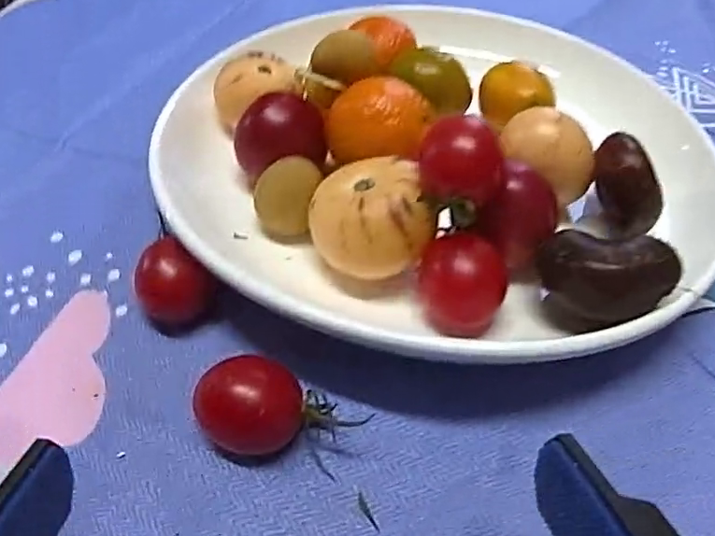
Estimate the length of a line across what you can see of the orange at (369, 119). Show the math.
Actual span ≈ 4.3 cm
Edges: (326, 122), (434, 115)
Span in the image = √((434 − 326)² + (122 − 115)²) = 108 px
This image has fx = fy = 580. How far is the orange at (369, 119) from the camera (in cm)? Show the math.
Distance = focal length × actual span / span in the image = 580 × 4.3 / 108 = 23.1 cm
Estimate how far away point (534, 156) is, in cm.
20.4
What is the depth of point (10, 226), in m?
0.255
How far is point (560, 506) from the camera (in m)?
0.098
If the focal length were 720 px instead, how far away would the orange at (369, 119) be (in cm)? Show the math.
Distance = focal length × actual span / span in the image = 720 × 4.3 / 108 = 28.7 cm
